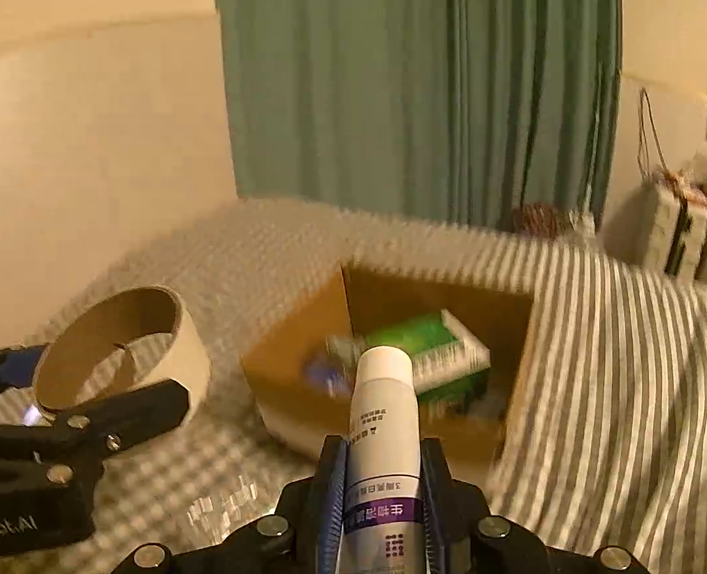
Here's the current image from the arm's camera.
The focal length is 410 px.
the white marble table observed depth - No white marble table in view.
camera-to-pixel column 448, row 105 distance - 210.0 centimetres.
striped bed position in the image - column 678, row 429
open cardboard box in frame - Yes.
deeper object, pixel column 612, row 131 vs the green packet - Pixel column 612, row 131.
